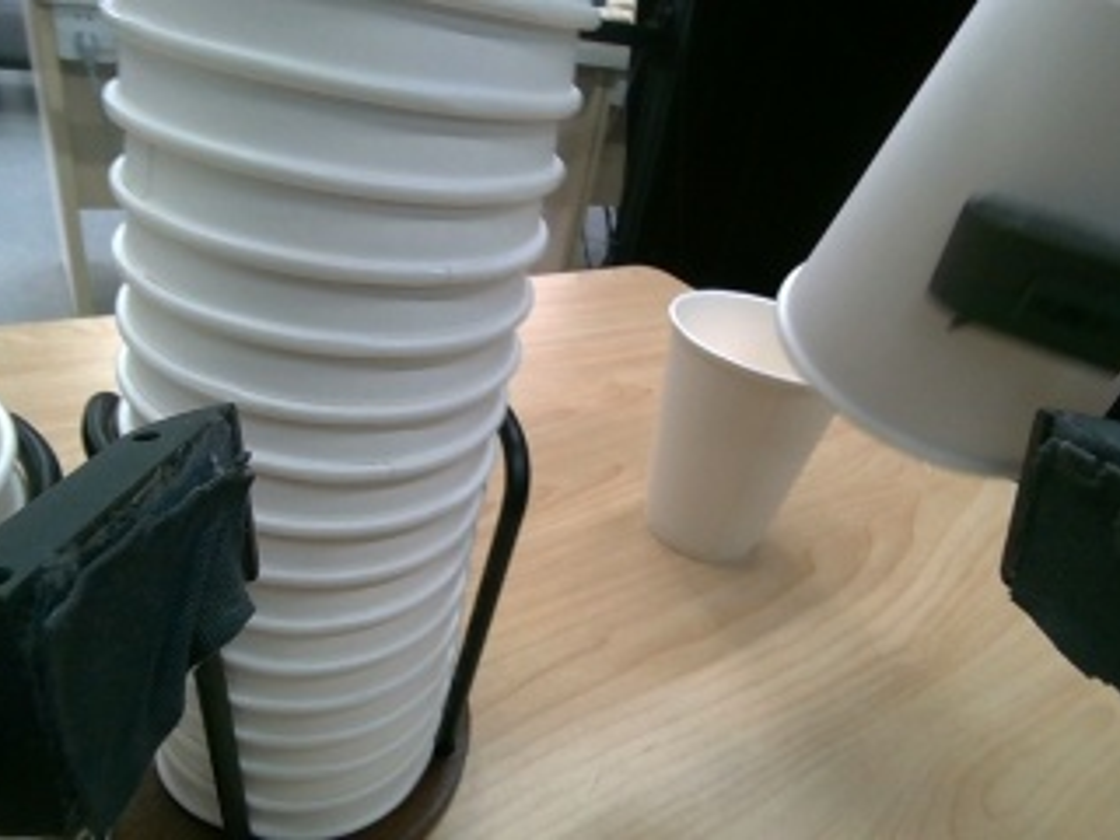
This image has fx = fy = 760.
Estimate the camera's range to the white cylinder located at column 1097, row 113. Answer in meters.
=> The depth is 0.136 meters.
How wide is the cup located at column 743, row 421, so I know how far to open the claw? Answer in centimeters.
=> About 6.8 centimeters across.
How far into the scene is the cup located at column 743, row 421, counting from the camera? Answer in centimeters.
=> I'd say 31.8 centimeters.
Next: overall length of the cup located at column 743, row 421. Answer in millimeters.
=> It's 127 millimeters long.
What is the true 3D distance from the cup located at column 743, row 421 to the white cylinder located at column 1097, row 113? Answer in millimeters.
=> Looks like 191 millimeters.
